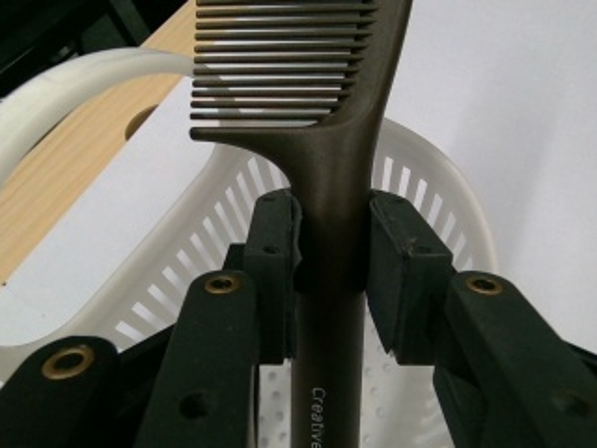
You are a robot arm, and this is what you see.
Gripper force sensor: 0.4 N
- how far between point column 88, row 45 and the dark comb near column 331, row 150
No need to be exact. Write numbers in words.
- one thousand seven hundred ninety-nine millimetres
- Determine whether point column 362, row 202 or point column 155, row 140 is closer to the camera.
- point column 362, row 202
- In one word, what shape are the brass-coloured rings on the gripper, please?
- Round
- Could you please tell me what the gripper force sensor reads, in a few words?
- 0.4 N
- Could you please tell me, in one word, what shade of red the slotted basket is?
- White
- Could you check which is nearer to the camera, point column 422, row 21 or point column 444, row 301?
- point column 444, row 301
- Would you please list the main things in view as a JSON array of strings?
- ["comb", "basket", "gripper", "wooden surface"]
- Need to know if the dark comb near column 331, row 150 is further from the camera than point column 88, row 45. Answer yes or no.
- no
